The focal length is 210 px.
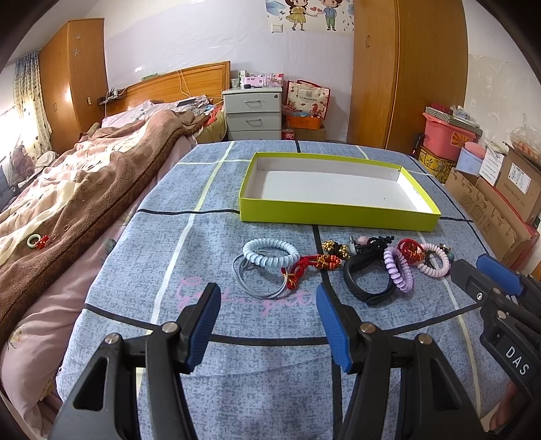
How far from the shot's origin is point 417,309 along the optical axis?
6.15 inches

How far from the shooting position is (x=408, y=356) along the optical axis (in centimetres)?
5.9

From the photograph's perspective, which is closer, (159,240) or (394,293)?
(394,293)

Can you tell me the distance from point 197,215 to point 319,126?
5.264 ft

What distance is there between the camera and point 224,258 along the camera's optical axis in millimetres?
215

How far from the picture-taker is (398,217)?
0.737 ft

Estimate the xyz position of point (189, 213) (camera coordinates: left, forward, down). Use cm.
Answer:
(10.6, 26.9, -2.6)

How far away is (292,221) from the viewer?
248 mm

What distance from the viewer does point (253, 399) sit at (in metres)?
0.113

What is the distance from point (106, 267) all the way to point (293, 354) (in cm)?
23.2

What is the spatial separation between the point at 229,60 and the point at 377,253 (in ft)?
6.322

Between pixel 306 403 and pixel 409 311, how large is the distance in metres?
0.128

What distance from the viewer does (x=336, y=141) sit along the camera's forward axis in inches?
69.81

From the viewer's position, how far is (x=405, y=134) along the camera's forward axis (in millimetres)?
898

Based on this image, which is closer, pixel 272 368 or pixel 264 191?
pixel 272 368

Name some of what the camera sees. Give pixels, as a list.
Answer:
- pale blue coil tie [270, 253]

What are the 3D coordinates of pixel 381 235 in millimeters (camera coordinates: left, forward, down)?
(-144, 235, 3)
